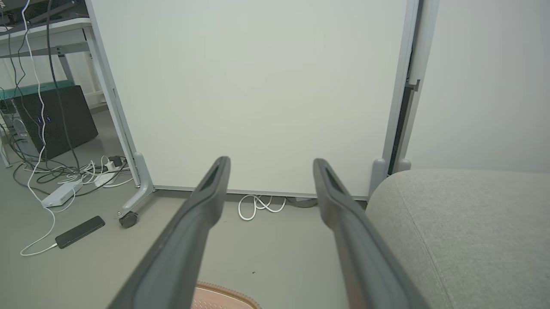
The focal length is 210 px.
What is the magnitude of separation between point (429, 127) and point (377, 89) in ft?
0.695

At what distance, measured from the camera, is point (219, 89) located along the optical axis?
0.719 m

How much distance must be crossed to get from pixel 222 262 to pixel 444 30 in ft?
3.067

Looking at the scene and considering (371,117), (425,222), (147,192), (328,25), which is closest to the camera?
(425,222)

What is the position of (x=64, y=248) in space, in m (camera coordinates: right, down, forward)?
(-0.779, 0.358, 0.748)

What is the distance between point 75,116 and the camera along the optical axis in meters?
1.772

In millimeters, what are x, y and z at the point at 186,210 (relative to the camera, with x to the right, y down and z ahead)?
(-31, 21, 76)

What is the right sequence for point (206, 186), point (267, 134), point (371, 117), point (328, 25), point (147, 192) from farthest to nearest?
point (147, 192)
point (267, 134)
point (371, 117)
point (328, 25)
point (206, 186)

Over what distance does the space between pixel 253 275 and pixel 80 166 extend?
5.098 ft

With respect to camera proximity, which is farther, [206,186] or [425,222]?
[425,222]

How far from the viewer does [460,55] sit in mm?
557

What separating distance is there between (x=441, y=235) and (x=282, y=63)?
57.5cm

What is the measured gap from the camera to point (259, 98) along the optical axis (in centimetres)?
71.0

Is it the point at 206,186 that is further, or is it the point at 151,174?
the point at 151,174

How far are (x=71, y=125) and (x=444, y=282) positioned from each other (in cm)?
247.1

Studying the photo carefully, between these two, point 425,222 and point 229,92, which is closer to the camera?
point 425,222

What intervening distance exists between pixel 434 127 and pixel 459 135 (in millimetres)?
85

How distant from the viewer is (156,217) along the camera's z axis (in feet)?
2.895

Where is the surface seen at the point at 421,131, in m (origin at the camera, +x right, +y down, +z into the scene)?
(0.481, -0.069, 0.669)

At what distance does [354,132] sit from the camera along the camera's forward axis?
70.6 centimetres

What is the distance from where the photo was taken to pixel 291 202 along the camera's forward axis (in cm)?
91.6

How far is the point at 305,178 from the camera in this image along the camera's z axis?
0.815 meters

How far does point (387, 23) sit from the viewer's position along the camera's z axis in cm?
55.9
